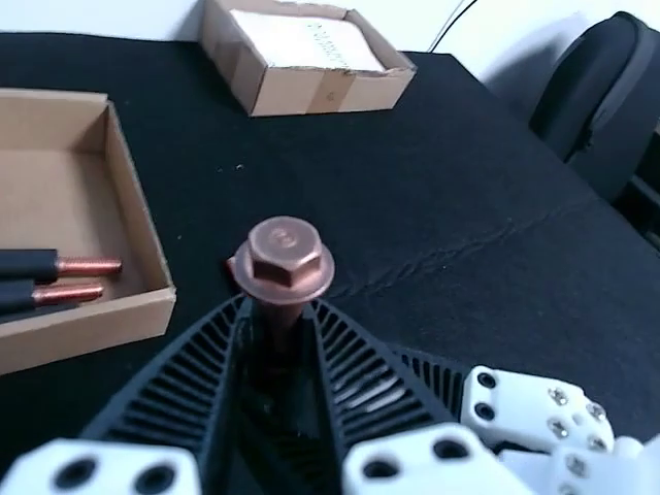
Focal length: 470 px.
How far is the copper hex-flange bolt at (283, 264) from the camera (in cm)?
10.1
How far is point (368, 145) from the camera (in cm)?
49.4
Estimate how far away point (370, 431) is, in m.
0.080
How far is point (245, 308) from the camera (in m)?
0.115
